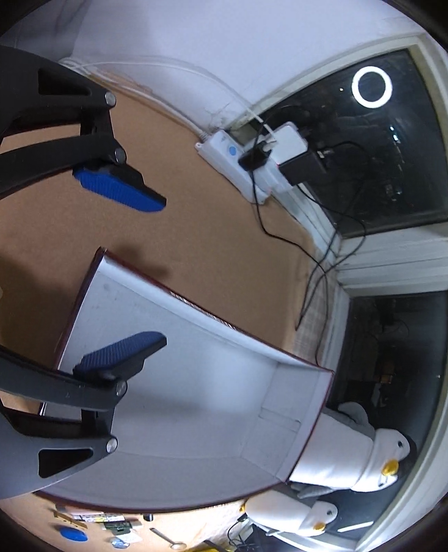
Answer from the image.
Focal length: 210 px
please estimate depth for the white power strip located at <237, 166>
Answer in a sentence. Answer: The estimated depth of the white power strip located at <237, 166> from the camera is 26.6 cm.
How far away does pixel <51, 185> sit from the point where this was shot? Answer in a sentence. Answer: From the lens, pixel <51, 185> is about 14.8 cm away.
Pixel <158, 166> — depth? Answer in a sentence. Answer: Pixel <158, 166> lies at roughly 22.4 cm from the camera.
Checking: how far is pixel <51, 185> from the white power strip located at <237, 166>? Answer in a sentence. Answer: From pixel <51, 185> to the white power strip located at <237, 166> it is 23.3 cm.
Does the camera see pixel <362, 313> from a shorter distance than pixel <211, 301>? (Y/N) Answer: N
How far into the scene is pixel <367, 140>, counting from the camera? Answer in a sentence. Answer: The photo places pixel <367, 140> at a depth of 22.7 cm.
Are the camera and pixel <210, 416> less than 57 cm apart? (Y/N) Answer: Y
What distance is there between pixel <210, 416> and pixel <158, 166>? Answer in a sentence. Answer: Measured in 3D, the distance from pixel <210, 416> to pixel <158, 166> is 32.2 cm.
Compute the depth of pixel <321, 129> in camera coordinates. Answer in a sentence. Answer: The range from the camera to pixel <321, 129> is 23.0 cm.
